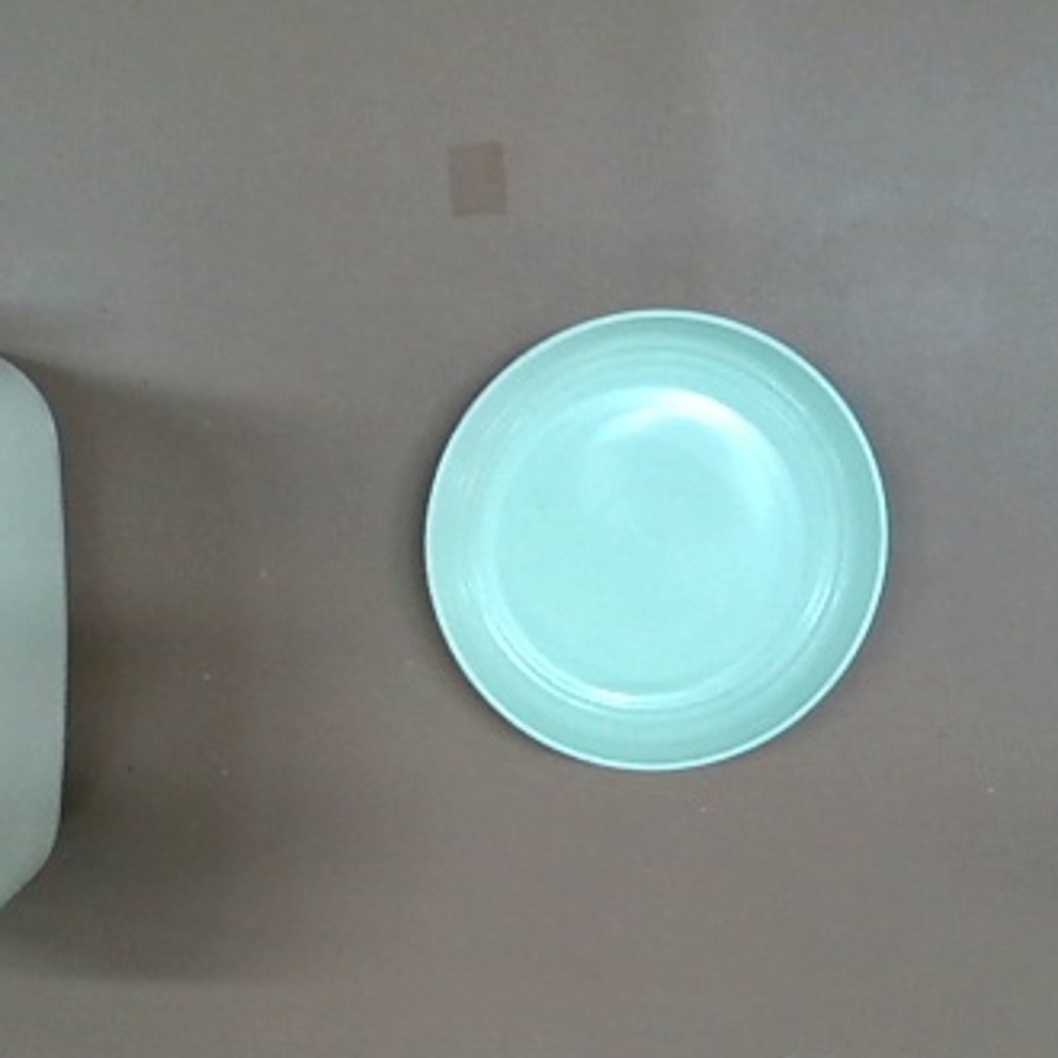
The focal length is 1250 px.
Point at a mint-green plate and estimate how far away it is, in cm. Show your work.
Location: (655, 533)
Opposite edges: (428, 540), (886, 540)
Span in pixels = 886 - 428 = 458 px
Real span ~ 19.9 cm
Depth = focal length * real span / span in pixels = 1250 * 19.9 / 458 = 54.3 cm
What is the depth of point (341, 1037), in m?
0.60
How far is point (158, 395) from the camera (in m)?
0.55
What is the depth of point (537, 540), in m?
0.55
